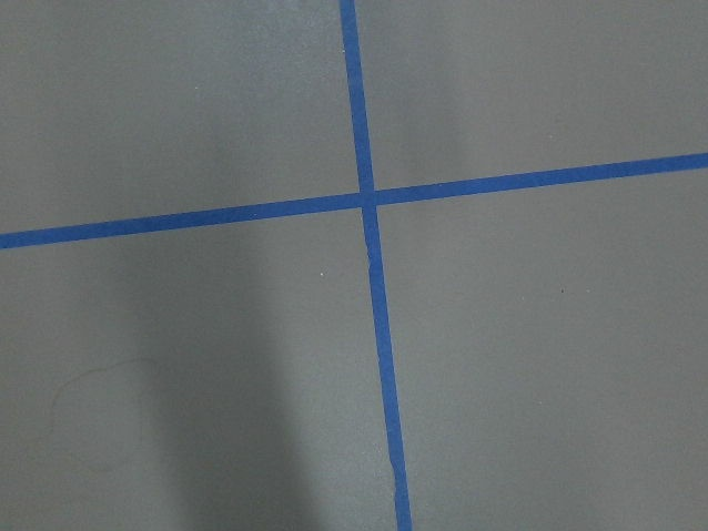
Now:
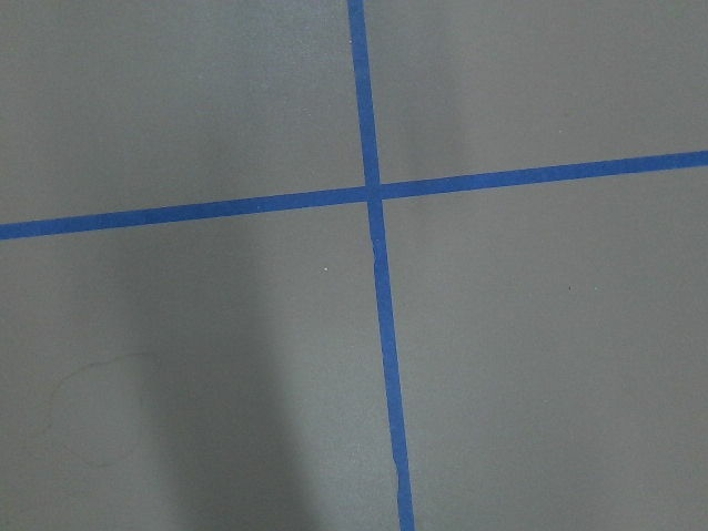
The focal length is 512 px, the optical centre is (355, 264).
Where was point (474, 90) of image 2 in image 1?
[466, 97]
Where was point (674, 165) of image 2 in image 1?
[665, 169]
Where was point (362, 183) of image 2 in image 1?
[356, 190]
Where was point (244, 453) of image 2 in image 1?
[243, 457]
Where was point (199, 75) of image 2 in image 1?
[195, 86]
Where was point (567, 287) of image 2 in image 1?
[560, 290]
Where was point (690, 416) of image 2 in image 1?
[685, 417]
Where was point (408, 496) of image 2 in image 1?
[406, 497]
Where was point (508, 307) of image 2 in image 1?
[502, 310]
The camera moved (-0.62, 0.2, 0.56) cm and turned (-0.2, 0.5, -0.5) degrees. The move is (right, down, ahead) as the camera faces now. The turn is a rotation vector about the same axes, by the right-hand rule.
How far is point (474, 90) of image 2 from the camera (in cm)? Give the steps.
Same point in image 1: (466, 97)
Lens distortion: small
Without the rotation = (466, 97) rotated by (0.2, -0.5, 0.5) degrees = (463, 96)
Disparity in x = 463 - 474 = -11 px
Pixels from centre = 463 - 355 = 108 px
Depth = (focal length * move right - pixels from centre * move ahead) / disparity = (512 * (-0.62) - 108 * 0.56) / (-11) = (-317.44 - 60.48) / (-11) = -377.92 / (-11) = 34.4 cm
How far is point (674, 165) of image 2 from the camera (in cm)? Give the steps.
Same point in image 1: (665, 169)
Lens distortion: small
Without the rotation = (665, 169) rotated by (0.2, -0.5, 0.5) degrees = (660, 170)
Disparity in x = 660 - 674 = -14 px
Pixels from centre = 660 - 355 = 305 px
Depth = (focal length * move right - pixels from centre * move ahead) / disparity = (512 * (-0.62) - 305 * 0.56) / (-14) = (-317.44 - 170.8) / (-14) = -488.24 / (-14) = 34.9 cm
